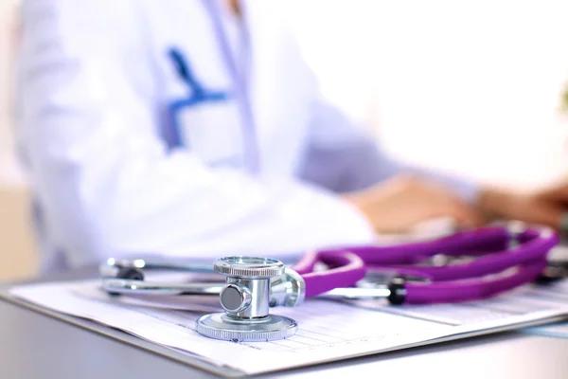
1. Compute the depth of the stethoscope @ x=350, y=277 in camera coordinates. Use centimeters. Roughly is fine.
54 centimeters
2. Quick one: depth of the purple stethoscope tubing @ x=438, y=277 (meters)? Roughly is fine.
0.59 meters
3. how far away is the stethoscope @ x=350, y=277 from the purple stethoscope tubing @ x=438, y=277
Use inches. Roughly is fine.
3 inches
